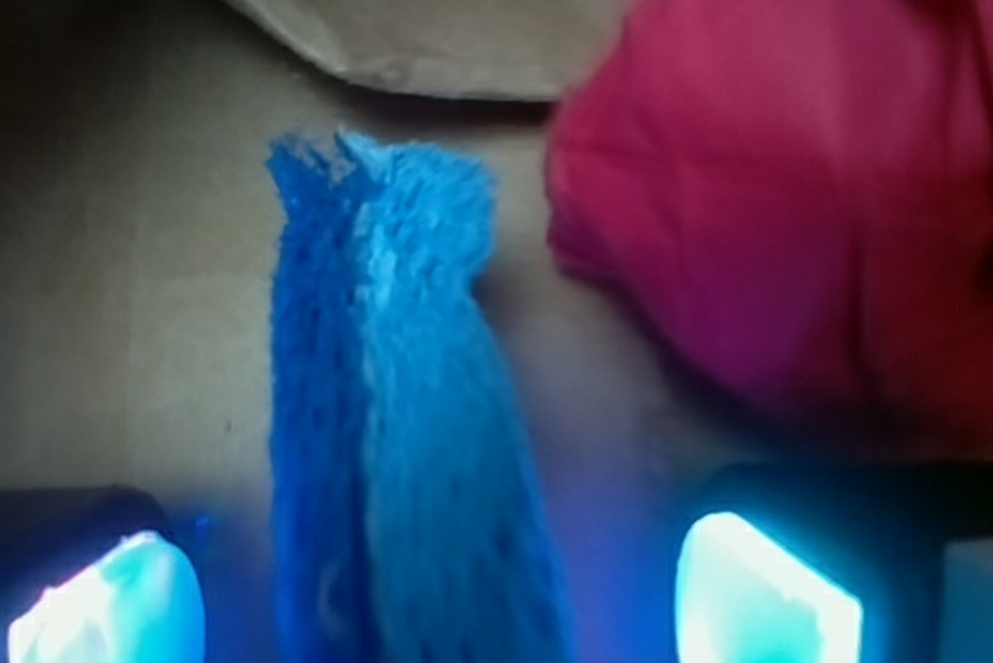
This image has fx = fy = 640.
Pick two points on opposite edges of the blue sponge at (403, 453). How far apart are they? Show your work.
Actual span ≈ 1.9 cm
Opposite edges: (273, 467), (526, 441)
Span in the image = √((526 − 273)² + (467 − 441)²) = 254 px
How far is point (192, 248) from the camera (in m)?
0.08
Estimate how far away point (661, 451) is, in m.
0.08
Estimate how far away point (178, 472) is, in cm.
7.3
